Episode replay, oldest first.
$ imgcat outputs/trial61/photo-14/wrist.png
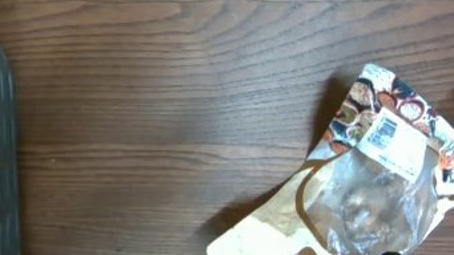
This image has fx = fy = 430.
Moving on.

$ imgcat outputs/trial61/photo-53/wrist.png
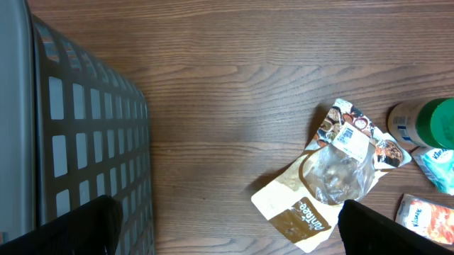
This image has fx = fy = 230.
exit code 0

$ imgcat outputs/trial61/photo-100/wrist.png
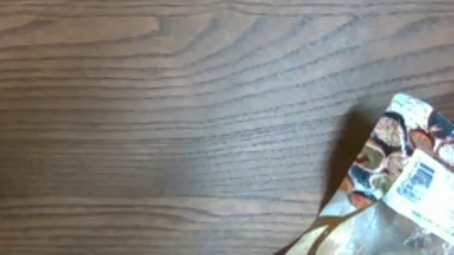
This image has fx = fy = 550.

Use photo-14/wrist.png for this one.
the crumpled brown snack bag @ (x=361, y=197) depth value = 0.372 m.
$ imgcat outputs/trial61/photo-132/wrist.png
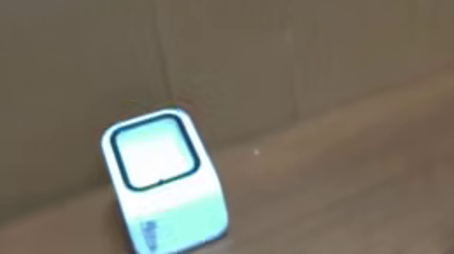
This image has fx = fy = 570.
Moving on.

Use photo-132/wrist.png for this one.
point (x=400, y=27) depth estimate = 0.706 m.
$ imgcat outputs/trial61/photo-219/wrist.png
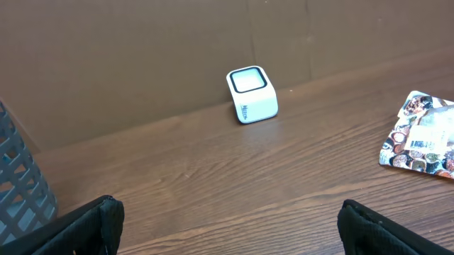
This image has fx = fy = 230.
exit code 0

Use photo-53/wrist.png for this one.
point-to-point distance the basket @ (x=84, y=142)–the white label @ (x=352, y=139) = 0.317 m.
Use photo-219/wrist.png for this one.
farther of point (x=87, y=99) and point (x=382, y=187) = Point (x=87, y=99).
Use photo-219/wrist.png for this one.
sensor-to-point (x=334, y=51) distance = 0.616 m.
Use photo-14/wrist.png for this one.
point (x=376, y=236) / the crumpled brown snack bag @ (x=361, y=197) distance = 0.033 m.
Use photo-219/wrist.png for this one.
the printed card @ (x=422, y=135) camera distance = 0.308 m.
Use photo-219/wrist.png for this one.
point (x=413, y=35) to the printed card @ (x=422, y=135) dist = 0.480 m.
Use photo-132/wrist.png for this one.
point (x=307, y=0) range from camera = 0.648 m.
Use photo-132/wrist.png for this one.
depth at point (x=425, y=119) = 0.663 m.
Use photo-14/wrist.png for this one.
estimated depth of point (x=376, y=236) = 0.359 m.
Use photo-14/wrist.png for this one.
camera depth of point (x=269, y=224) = 0.343 m.
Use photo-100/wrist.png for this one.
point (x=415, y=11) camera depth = 0.394 m.
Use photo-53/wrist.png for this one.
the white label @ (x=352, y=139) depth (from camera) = 0.319 m.
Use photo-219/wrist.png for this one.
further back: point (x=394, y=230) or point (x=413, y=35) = Point (x=413, y=35).
